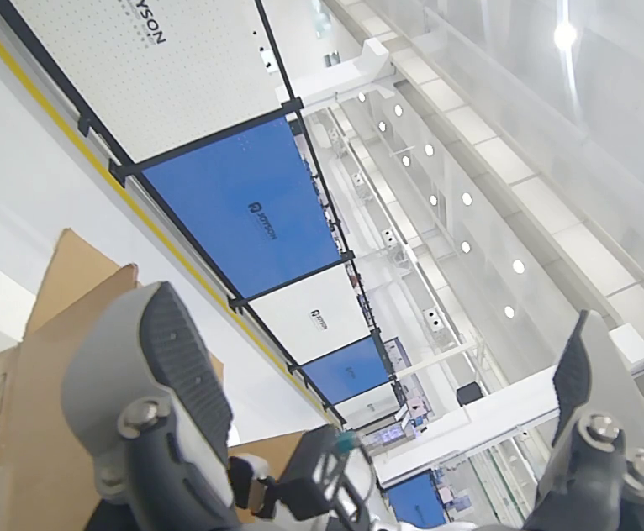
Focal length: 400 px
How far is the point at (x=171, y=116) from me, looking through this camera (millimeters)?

Approximately 2373 mm

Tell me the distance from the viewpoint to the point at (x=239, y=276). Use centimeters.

Approximately 336.4 cm

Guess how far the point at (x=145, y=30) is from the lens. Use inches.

Approximately 81.2 in

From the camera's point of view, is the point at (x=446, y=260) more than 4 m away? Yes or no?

Yes

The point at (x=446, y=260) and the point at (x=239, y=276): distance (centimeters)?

Approximately 497.2 cm

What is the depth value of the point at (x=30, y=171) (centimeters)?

Approximately 179.7 cm

